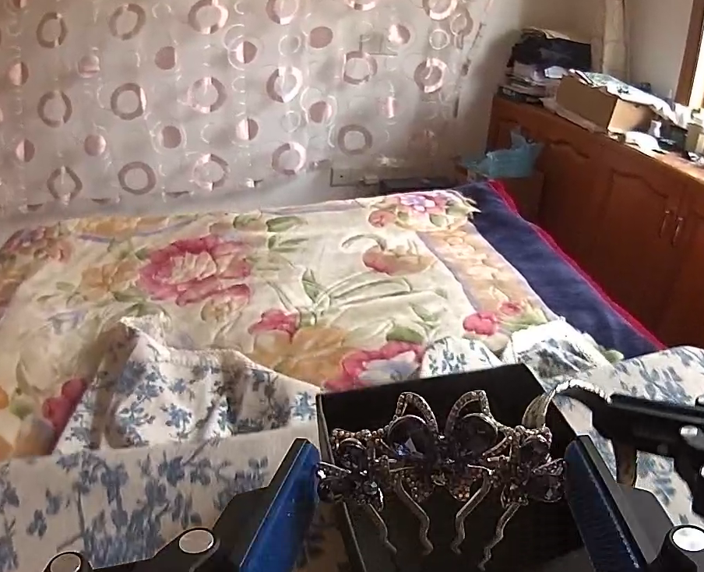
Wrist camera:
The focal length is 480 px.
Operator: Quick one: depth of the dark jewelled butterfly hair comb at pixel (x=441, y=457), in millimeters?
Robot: 113 millimeters.
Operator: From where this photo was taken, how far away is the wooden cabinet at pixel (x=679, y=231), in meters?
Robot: 1.219 meters.
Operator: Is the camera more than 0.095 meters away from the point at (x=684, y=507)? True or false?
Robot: True.
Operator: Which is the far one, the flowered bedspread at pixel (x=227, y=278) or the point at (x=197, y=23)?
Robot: The point at (x=197, y=23).
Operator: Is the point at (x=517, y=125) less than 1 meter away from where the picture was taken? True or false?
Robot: False.
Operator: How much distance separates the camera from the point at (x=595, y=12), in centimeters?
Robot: 168.8 centimeters.
